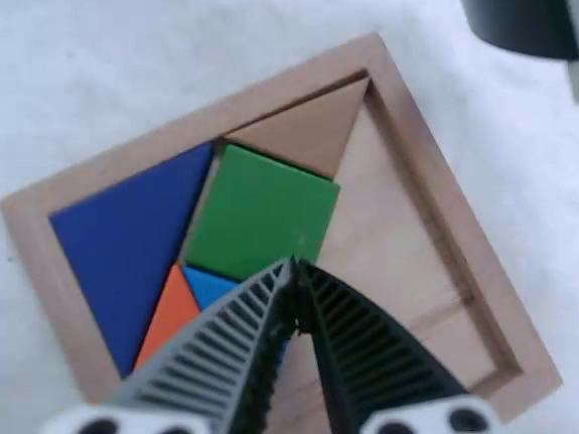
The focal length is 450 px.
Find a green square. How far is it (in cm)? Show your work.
Location: (265, 212)
Edges: (205, 202), (320, 244)
Span in the image = sqrt((320 - 205)**2 + (244 - 202)**2) = 122 px
True span ~ 3.6 cm
Distance from the camera = focal length * true span / span in the image = 450 * 3.6 / 122 = 13.3 cm
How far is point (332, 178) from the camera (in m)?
0.140
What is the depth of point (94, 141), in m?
0.144
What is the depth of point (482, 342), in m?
0.143
